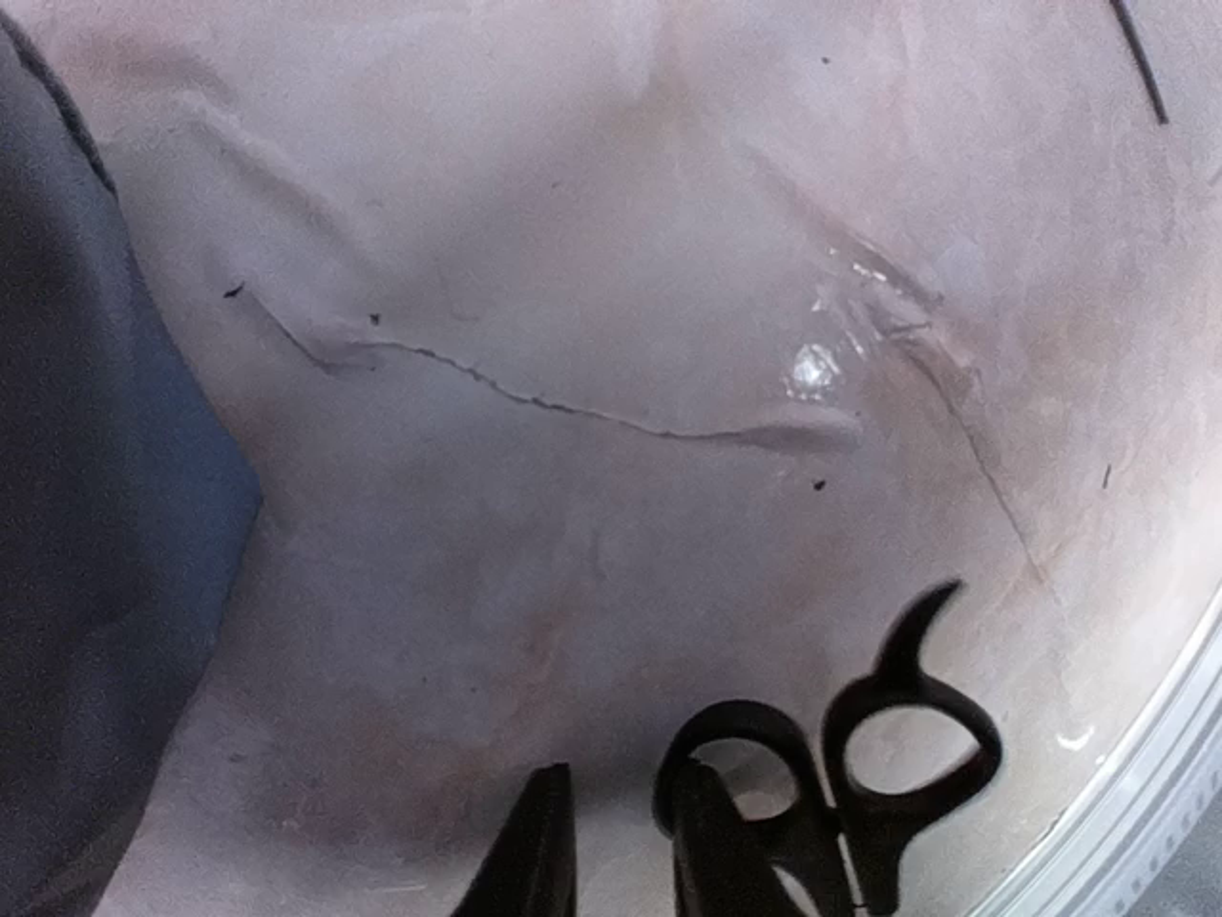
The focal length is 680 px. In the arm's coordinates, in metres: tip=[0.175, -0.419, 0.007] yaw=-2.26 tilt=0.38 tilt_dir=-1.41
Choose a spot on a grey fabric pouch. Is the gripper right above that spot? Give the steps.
Grey fabric pouch: pixel (96, 495)
Spot straight below the gripper: (614, 780)
Gap right in the image ≈ -0.065 m
Gap up in the image ≈ 0.052 m
Image right, in the arm's axes = (cos(yaw), sin(yaw)) = (cos(-2.26), sin(-2.26)) = (-0.636, -0.772)
Image up, in the arm's axes = (-sin(yaw), cos(yaw)) = (0.772, -0.636)
Move = gap right * image right + gap up * image up = -0.065 * (-0.636, -0.772) + 0.052 * (0.772, -0.636) = (0.081, 0.017) m
Goal = tip + move = (0.175, -0.419) + (0.081, 0.017) = (0.256, -0.402) m
Length of the move = sqrt(0.081^2 + 0.017^2) = 0.083 m
Lined up (within 0.02 m)? 0.083 >= 0.02, so no
